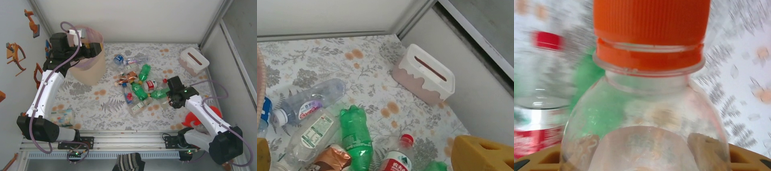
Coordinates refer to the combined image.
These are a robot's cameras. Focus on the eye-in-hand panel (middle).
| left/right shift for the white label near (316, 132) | left 7.8 centimetres |
